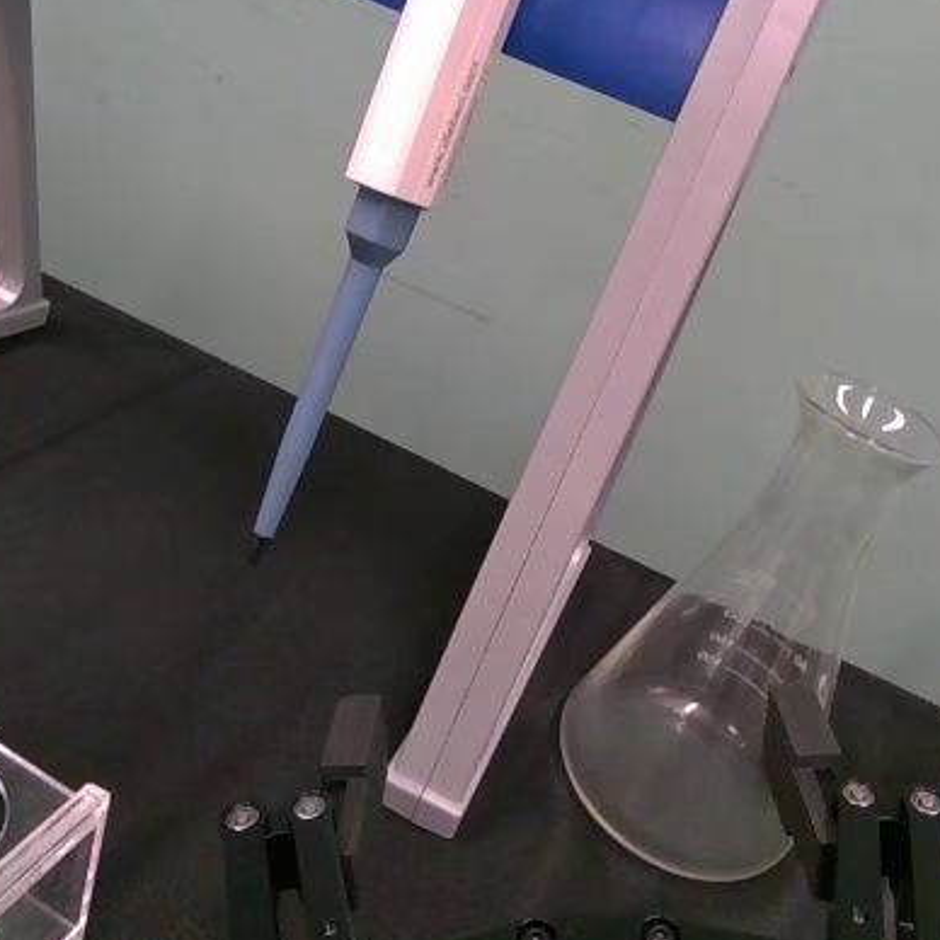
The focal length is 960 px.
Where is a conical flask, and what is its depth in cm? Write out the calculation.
Pixel: (764, 643)
Edges: (645, 861), (829, 379)
Apparent size = √((829 - 645)² + (861 - 379)²) = 516 px
Actual size ≈ 15.4 cm
Depth = focal length × actual size / apparent size = 960 × 15.4 / 516 = 28.7 cm
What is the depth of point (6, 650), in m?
0.284
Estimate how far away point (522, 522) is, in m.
0.256
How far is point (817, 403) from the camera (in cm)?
25.6
